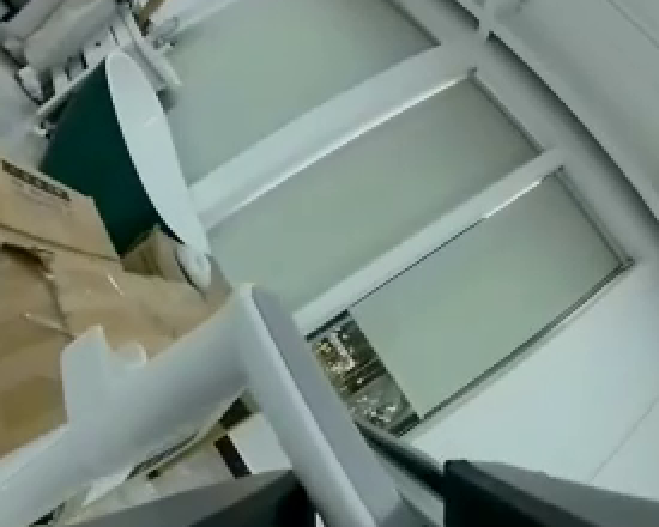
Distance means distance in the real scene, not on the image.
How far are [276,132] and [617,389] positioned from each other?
2.397 metres

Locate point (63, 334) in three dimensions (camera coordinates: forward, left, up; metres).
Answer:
(0.440, 0.368, -0.090)

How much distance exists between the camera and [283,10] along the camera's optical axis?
259.3 centimetres

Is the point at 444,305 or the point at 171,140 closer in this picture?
the point at 444,305

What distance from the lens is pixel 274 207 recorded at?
83.82 inches

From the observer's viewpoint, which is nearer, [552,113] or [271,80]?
[552,113]

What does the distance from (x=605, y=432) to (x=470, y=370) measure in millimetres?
802

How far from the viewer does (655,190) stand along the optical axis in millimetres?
1545

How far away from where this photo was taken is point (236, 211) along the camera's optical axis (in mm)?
2143

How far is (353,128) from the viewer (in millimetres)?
2127

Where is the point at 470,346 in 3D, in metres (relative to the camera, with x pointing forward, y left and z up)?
(1.817, -0.758, -0.443)

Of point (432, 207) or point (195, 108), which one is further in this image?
point (195, 108)

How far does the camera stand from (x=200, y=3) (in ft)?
8.546

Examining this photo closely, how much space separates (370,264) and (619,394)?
151.7 cm

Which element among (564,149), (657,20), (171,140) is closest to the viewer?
(657,20)

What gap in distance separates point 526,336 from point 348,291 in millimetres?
1017

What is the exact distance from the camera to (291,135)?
82.89 inches

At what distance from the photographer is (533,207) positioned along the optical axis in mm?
1969

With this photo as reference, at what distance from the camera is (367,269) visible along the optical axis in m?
1.876

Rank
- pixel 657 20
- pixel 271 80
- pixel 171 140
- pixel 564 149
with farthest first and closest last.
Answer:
pixel 271 80 > pixel 171 140 > pixel 564 149 > pixel 657 20

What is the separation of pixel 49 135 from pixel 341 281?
6.327 feet

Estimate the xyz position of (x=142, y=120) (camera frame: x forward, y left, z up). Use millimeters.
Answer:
(1983, 1102, 843)

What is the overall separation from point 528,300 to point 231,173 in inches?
72.76
